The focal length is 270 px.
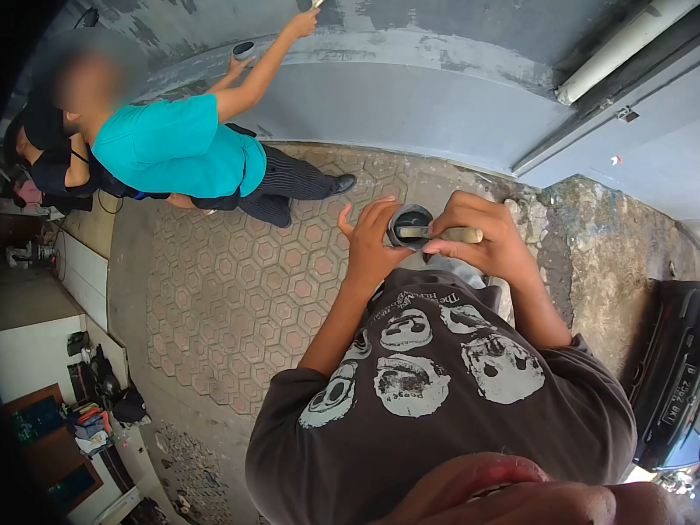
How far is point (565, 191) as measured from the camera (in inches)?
51.12

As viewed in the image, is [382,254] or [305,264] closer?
[382,254]

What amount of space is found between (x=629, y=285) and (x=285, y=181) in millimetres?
2464

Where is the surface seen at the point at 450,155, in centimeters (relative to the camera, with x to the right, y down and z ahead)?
(56.1, -61.8, 137.2)

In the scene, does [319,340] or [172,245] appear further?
[172,245]

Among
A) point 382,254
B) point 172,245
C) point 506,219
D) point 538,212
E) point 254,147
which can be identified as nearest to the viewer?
point 506,219

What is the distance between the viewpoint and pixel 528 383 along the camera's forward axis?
202 mm

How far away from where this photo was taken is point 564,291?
53.37 inches

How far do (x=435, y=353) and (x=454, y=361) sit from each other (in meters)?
0.032

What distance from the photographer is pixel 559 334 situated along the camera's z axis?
0.312 metres

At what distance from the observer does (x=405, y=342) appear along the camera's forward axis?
1.153 ft

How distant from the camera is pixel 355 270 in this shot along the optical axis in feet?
1.385

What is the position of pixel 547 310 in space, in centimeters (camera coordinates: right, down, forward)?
(27.4, 6.9, 29.7)

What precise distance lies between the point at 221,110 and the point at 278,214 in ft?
3.221

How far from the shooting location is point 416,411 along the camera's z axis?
22.1cm

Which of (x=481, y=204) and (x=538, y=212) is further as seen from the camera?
(x=538, y=212)

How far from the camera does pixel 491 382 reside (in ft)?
0.732

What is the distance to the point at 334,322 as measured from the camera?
1.451 feet

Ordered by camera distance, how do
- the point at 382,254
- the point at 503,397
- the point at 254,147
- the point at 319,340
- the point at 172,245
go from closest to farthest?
the point at 503,397 < the point at 382,254 < the point at 319,340 < the point at 254,147 < the point at 172,245

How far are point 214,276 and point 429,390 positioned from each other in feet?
5.624

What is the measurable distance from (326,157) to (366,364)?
1446mm

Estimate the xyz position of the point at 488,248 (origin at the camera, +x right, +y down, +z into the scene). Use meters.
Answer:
(0.142, -0.014, 0.251)

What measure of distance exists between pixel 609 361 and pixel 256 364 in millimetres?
2704
